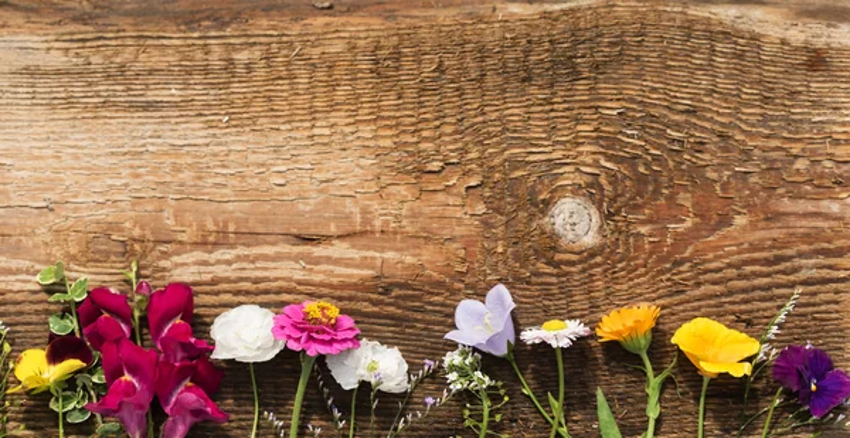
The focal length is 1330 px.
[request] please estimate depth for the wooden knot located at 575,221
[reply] about 27 inches
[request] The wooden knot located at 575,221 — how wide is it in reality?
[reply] about 1 inch
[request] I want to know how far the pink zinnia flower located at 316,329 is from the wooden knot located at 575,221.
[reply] about 6 inches
